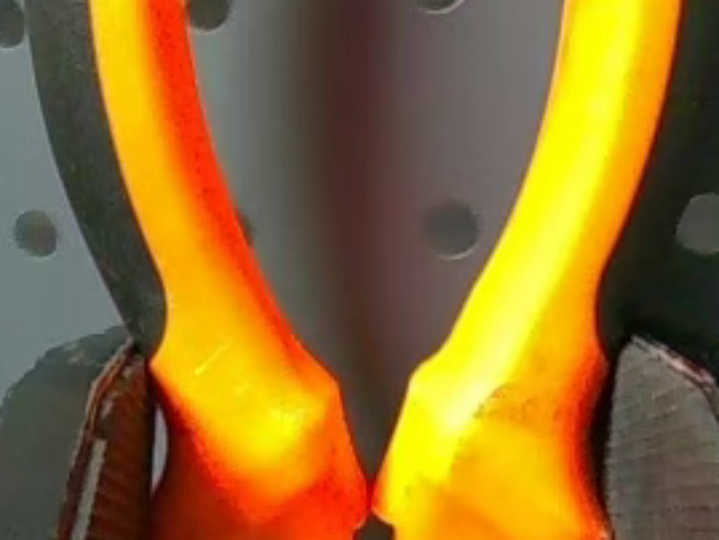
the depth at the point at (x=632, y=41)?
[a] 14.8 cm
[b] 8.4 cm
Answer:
[b] 8.4 cm
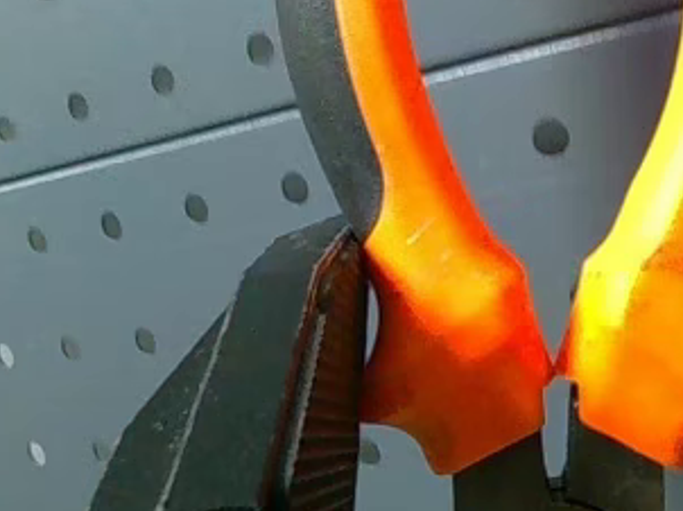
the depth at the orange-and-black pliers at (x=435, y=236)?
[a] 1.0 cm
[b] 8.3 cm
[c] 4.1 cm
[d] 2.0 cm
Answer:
[b] 8.3 cm
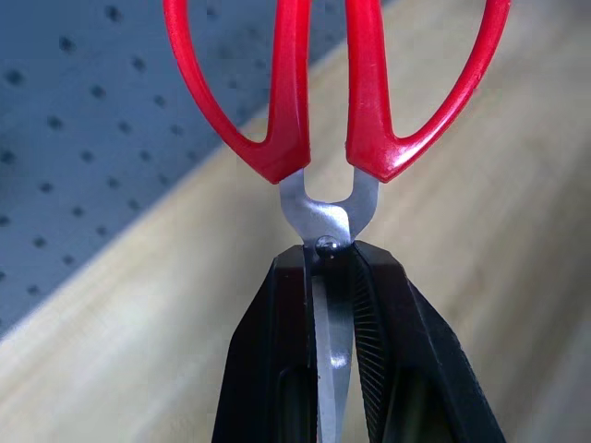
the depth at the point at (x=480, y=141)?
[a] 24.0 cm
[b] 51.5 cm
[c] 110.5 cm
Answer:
[a] 24.0 cm
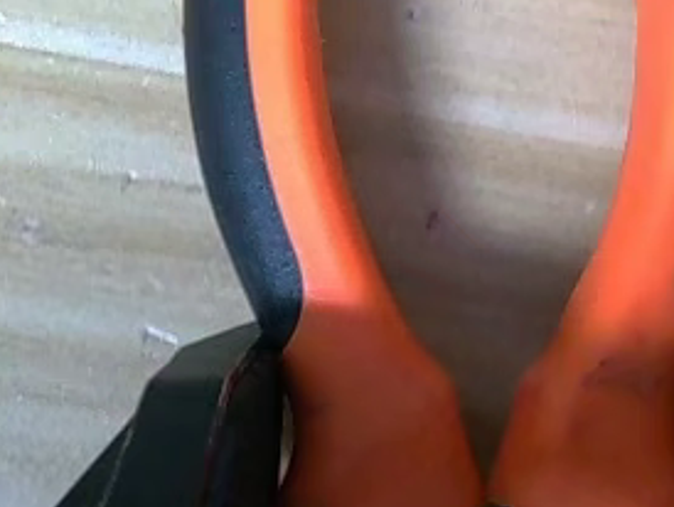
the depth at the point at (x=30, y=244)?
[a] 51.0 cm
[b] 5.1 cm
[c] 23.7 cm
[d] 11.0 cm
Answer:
[d] 11.0 cm
